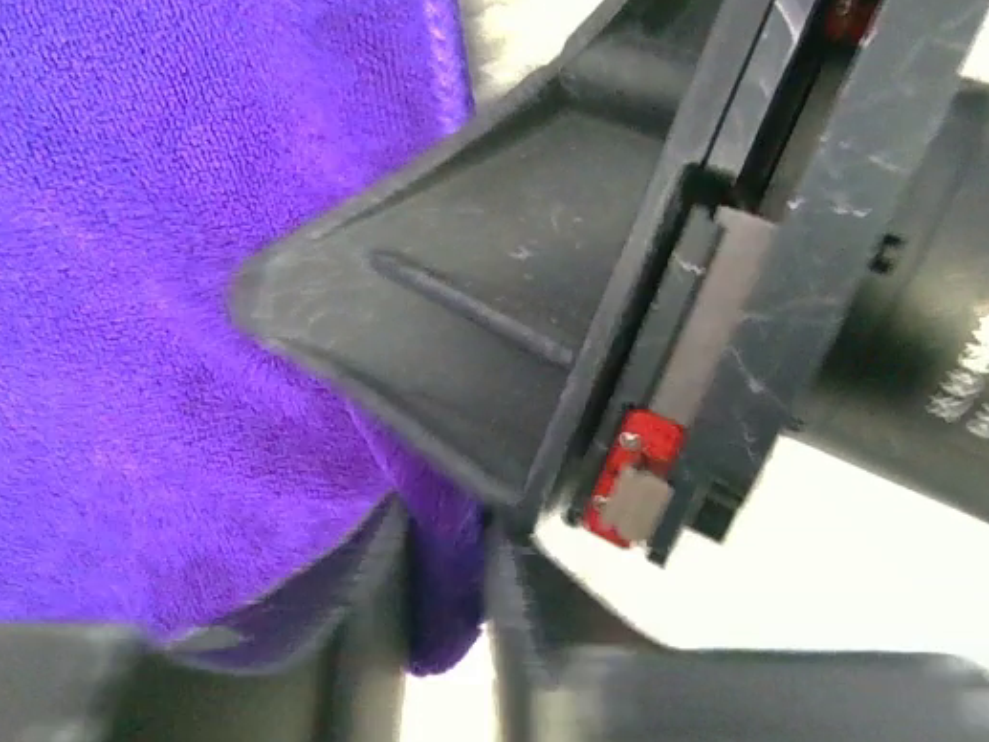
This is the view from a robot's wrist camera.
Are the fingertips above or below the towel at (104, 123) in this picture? The fingertips appear below the towel at (104, 123) in the picture.
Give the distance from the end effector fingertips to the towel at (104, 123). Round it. 0.10m, roughly.
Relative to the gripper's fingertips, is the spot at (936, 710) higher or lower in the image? In the image, the spot at (936, 710) appears lower than the gripper's fingertips.
